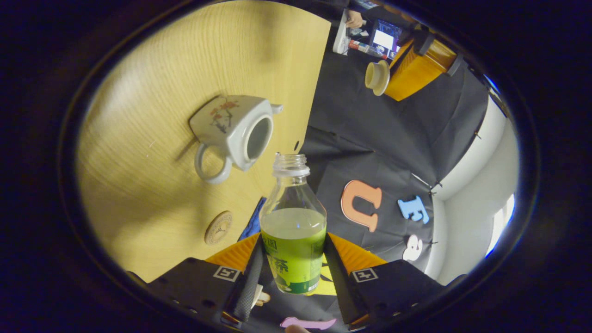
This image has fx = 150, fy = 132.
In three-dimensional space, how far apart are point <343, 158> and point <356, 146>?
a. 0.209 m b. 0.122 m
a

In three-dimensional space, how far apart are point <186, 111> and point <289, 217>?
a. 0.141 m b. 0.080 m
a

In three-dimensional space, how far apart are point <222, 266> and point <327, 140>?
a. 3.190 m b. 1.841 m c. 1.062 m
c

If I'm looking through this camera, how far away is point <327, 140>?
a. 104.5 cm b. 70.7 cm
a

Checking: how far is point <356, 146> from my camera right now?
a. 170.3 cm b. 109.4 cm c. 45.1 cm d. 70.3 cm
b

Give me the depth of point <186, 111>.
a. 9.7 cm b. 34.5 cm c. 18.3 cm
a

